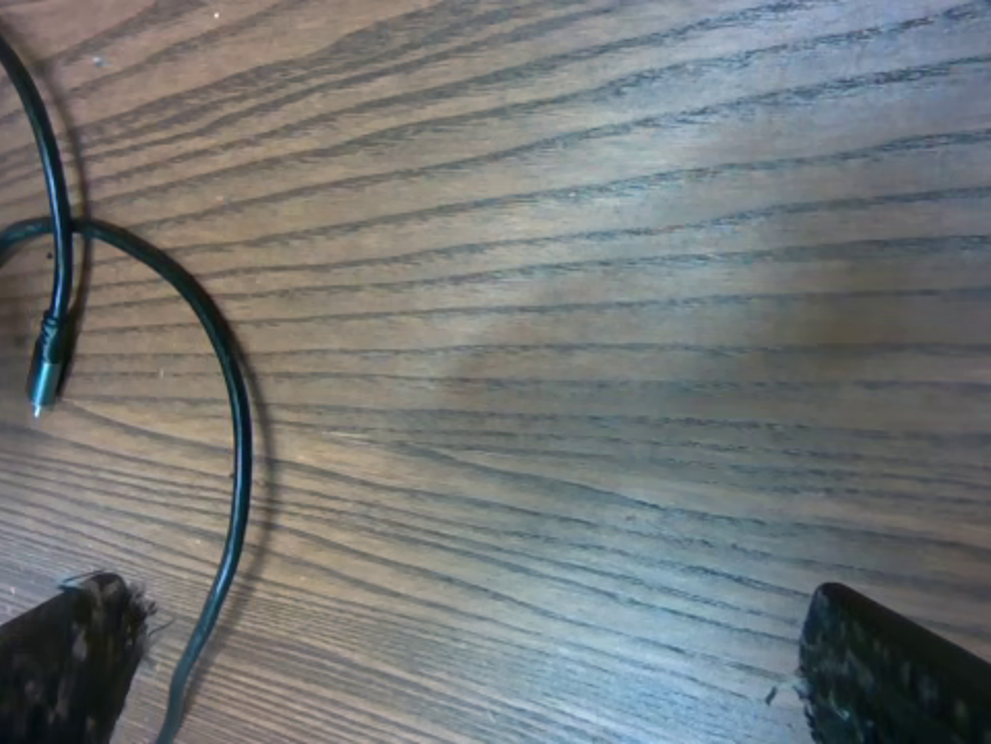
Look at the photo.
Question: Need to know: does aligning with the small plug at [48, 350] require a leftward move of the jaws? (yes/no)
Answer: Yes

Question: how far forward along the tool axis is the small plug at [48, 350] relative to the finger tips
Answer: 0.129 m

